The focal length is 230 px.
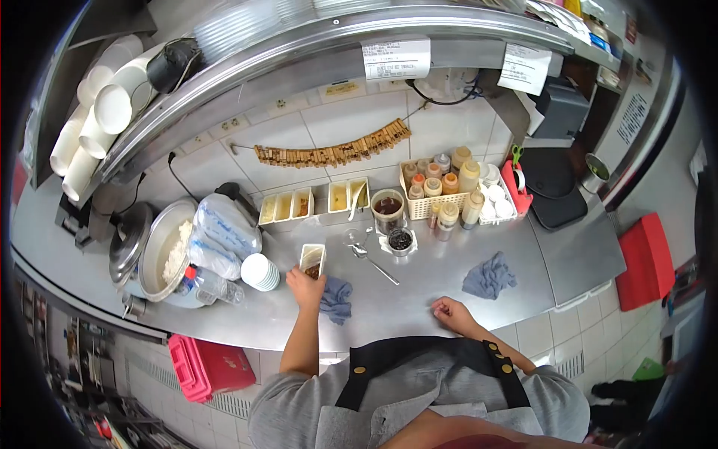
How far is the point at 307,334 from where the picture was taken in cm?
48.4

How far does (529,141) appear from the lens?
38.0 centimetres

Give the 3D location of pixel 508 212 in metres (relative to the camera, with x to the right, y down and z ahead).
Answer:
(0.536, -0.045, 0.731)

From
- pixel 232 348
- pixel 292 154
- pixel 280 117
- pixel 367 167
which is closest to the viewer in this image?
pixel 280 117

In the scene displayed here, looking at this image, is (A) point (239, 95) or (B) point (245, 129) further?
(B) point (245, 129)

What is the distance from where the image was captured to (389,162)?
82.9 cm

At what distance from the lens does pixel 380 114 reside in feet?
2.001

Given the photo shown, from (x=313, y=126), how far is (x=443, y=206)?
0.447 metres

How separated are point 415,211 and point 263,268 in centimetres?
54.0

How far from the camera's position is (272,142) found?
661 millimetres

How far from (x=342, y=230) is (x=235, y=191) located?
0.424 meters

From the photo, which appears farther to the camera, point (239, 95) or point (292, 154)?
point (292, 154)

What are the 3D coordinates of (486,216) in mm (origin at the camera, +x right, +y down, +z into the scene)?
(437, -30, 737)

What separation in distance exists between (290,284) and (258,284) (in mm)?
141

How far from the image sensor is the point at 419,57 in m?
0.211

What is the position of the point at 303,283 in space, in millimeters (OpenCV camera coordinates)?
(-163, 159, 595)

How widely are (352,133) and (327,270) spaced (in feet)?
1.598

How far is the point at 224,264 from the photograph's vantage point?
65.8 cm

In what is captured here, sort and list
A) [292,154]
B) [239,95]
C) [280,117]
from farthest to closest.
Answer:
[292,154] → [280,117] → [239,95]

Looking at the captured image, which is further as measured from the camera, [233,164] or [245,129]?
[233,164]

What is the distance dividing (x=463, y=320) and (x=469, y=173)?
419 millimetres

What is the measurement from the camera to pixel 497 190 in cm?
76.7

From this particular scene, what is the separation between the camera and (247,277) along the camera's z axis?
682 millimetres
